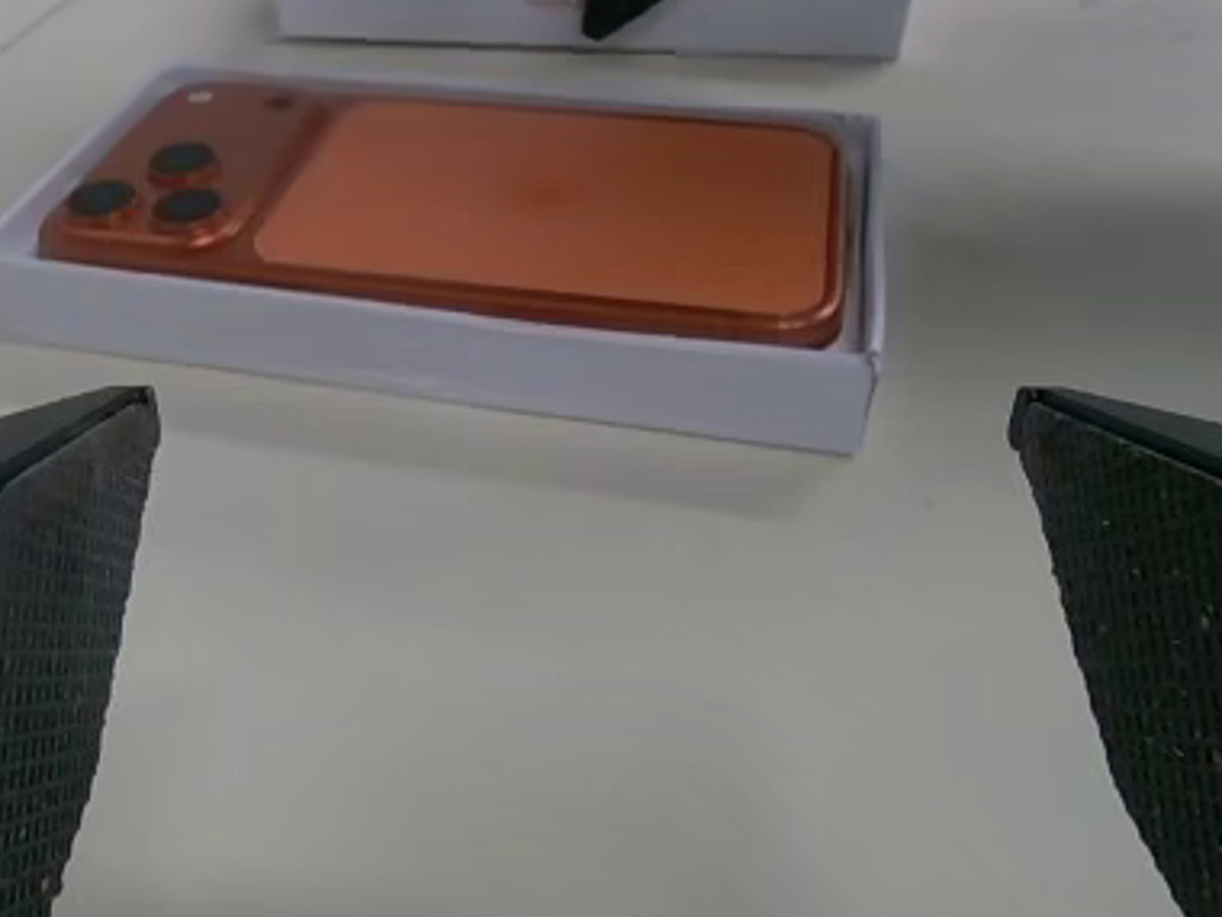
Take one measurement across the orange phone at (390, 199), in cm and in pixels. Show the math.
Real size ≈ 15.9 cm
Endpoints: (89, 174), (846, 239)
Apparent size = √((846 − 89)² + (239 − 174)²) = 760 px
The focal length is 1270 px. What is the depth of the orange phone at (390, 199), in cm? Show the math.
Depth = focal length × real size ÷ apparent size = 1270 × 15.9 ÷ 760 = 26.6 cm
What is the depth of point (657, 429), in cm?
22.7
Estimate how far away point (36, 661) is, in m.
0.077
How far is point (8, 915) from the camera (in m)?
0.071
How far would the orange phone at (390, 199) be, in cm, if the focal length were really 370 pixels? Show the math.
Depth = focal length × real size ÷ apparent size = 370 × 15.9 ÷ 760 = 7.7 cm
